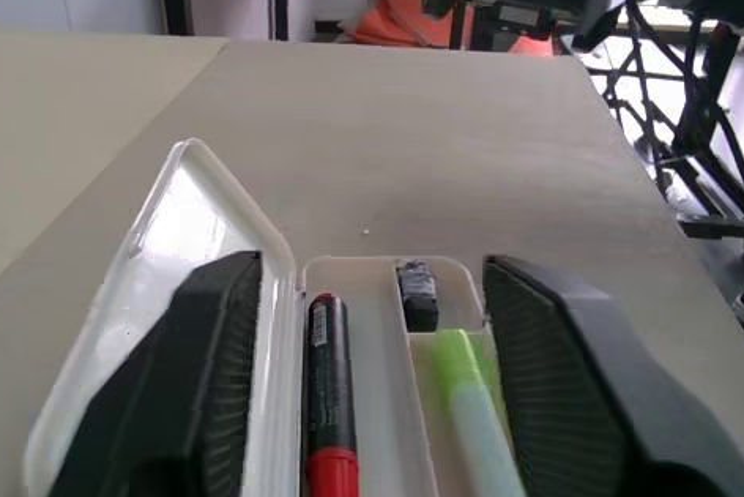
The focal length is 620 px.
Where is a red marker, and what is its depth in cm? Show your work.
Pixel: (333, 463)
Edges: (307, 425), (353, 423)
Size in the image = √((353 - 307)² + (425 - 423)²) = 46 px
Physical size ≈ 1.7 cm
Depth = focal length · physical size / size in the image = 620 · 1.7 / 46 = 22.9 cm
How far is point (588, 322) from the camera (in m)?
0.07
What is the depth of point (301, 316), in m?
0.29
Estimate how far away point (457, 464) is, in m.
0.24
